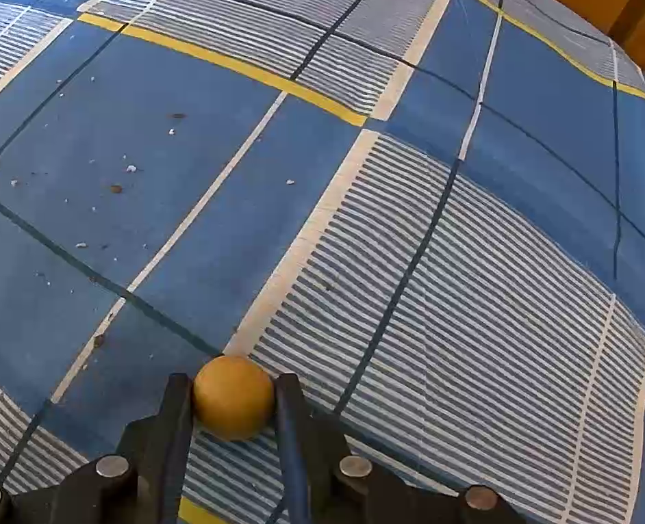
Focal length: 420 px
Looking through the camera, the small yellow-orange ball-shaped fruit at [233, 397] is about 0.11m away.
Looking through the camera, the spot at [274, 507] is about 0.11m away.
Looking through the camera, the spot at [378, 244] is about 0.15m away.
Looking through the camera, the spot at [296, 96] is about 0.17m away.
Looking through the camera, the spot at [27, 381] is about 0.11m away.
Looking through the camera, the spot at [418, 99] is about 0.18m away.
